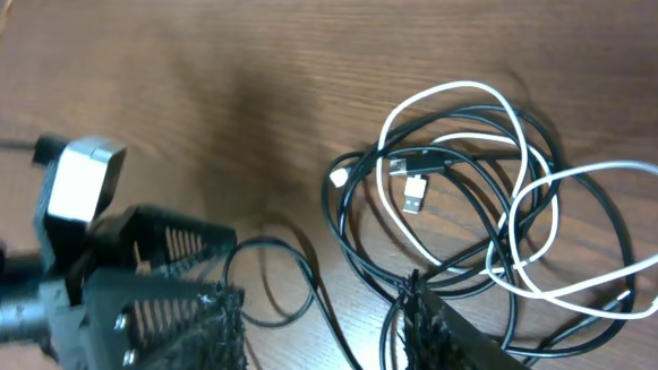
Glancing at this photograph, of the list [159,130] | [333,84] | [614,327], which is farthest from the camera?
[159,130]

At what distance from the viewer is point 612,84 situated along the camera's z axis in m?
0.243

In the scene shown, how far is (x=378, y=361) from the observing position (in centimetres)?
27.9

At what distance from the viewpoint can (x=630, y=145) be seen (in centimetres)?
23.5

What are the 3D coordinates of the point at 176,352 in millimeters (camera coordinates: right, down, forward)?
(-28, 31, 65)

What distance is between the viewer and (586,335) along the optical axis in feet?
0.752

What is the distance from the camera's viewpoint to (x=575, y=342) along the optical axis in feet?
0.757

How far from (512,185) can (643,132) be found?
0.078 meters

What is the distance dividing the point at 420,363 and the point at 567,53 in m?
0.265

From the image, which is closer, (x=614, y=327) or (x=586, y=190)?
(x=614, y=327)

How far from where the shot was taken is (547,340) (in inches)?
9.34

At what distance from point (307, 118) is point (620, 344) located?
272mm

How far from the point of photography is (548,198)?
0.800ft

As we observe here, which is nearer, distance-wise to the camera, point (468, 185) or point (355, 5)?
point (468, 185)

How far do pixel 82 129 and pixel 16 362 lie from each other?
33.4cm

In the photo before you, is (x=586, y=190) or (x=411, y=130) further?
(x=411, y=130)

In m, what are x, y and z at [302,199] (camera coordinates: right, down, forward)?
(-0.023, 0.013, 0.327)

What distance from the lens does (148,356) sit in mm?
190

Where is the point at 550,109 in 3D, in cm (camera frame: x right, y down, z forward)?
(15.1, -5.2, 25.5)

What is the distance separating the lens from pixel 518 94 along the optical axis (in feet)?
0.872

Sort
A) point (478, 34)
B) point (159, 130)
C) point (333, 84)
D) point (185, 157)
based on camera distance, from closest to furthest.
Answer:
point (478, 34) → point (333, 84) → point (185, 157) → point (159, 130)

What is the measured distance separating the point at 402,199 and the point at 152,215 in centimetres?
19.7

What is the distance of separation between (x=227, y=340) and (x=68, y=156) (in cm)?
16.7
